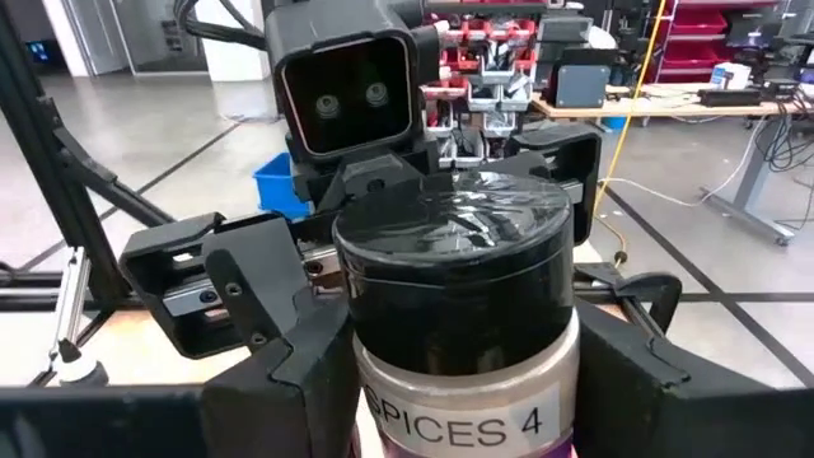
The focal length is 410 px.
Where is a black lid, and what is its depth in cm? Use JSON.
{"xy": [453, 228], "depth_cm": 7.3}
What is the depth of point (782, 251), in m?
2.231
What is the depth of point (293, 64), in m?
0.136
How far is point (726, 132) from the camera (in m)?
4.143
